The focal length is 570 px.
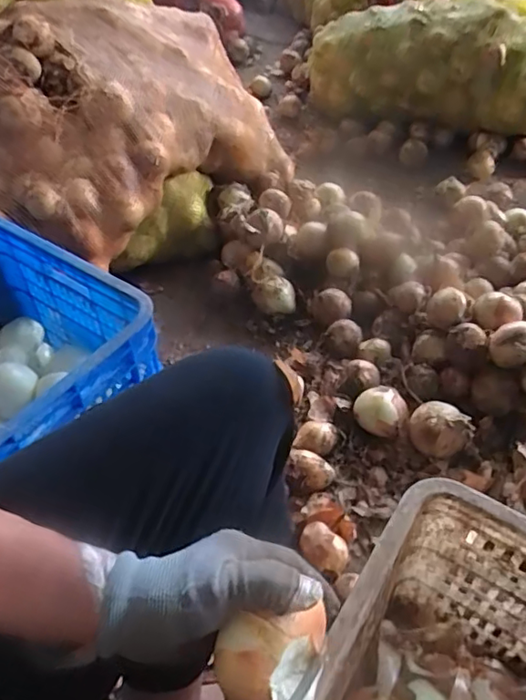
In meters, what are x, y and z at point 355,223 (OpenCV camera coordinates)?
(0.184, -0.249, 1.115)

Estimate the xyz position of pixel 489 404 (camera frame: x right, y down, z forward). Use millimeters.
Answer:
(362, 86, 896)

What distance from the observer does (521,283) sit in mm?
1033

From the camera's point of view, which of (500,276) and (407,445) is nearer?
(407,445)

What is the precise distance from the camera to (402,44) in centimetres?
143.7

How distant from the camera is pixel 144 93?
1022mm

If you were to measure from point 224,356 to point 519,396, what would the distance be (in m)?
0.59

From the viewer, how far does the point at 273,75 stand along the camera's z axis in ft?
6.42

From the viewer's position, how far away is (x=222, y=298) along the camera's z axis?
112.6cm

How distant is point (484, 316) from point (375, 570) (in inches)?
22.42

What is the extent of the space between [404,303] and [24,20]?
0.84m

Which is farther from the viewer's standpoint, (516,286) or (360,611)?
(516,286)

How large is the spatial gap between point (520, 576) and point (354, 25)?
154.6 cm

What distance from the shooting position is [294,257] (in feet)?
3.70

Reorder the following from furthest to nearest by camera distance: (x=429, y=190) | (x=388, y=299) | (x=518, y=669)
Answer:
(x=429, y=190) > (x=388, y=299) > (x=518, y=669)

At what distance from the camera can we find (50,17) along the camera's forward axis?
1045 millimetres

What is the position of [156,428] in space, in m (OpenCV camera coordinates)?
(-0.087, 0.065, 0.473)

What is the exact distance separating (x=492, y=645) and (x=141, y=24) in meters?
1.23

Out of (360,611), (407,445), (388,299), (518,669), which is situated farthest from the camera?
(388,299)

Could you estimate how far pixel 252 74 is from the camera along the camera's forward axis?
1.86m

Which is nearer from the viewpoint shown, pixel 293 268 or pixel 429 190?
pixel 293 268

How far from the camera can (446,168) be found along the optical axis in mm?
1528

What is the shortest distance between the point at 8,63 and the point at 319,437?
0.83 metres
